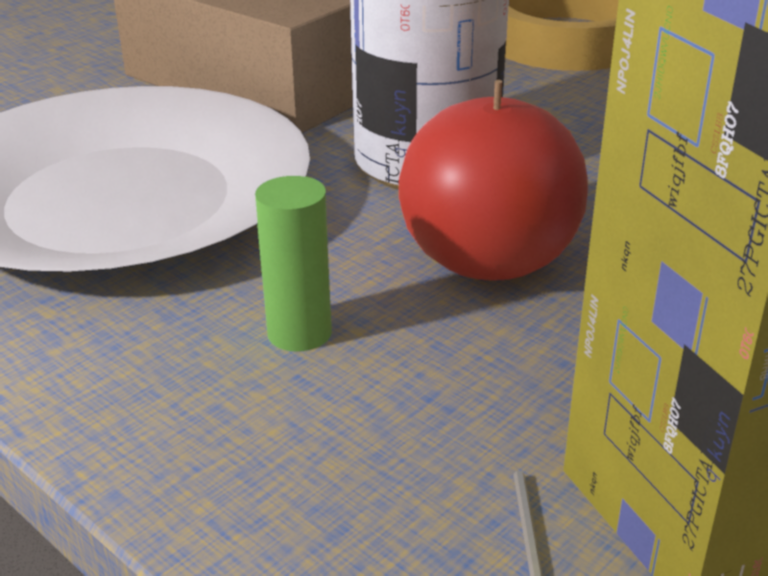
Is the cylinder at 295,261 more than 20 centimeters from where the picture was taken? Answer yes or no.
Yes.

Please report the distance between the lens and the plate at 134,174. No need to be exact.
About 46 centimeters.

What depth does the camera see the spot at 98,259 at? No need to be exact.
About 39 centimeters.

